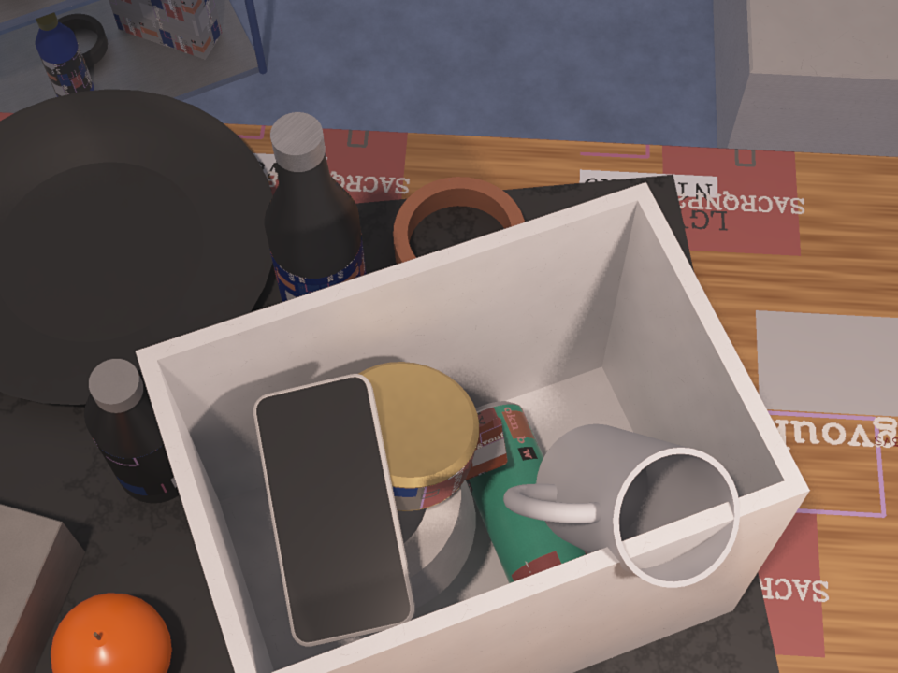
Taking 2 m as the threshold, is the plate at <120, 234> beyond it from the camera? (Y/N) N
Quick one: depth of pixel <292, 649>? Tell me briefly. 0.886 m or so.
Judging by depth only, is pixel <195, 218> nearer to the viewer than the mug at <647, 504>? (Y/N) N
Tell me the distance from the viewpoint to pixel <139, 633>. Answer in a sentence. Pixel <139, 633> sits about 0.833 m away.
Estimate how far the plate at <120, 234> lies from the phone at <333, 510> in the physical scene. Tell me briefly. Roughly 0.369 m in a straight line.
